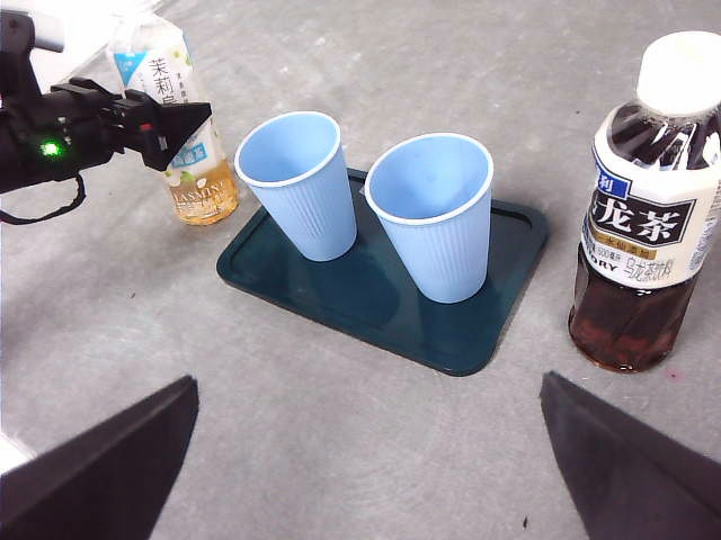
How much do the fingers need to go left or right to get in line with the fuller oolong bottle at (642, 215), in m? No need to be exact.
right by 0.12

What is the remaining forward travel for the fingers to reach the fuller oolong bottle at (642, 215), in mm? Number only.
111

